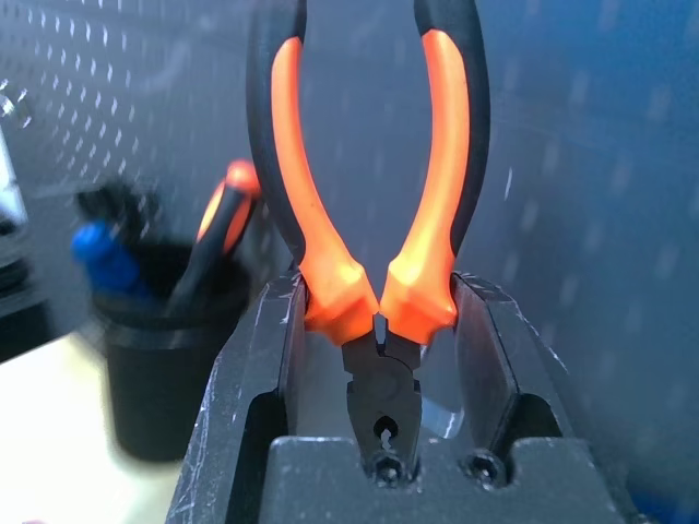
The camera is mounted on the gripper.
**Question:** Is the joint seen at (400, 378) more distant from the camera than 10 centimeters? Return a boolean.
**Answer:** true

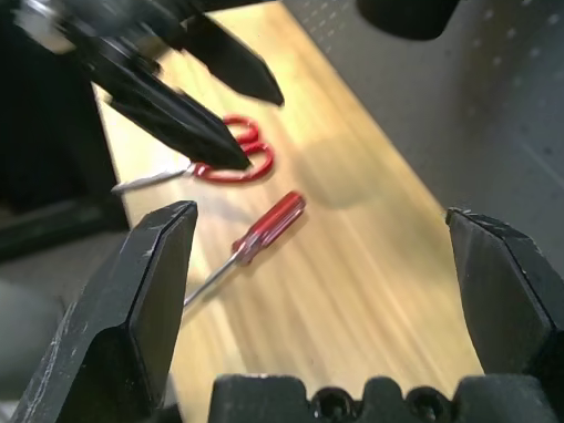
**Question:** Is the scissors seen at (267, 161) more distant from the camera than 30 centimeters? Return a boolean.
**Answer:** true

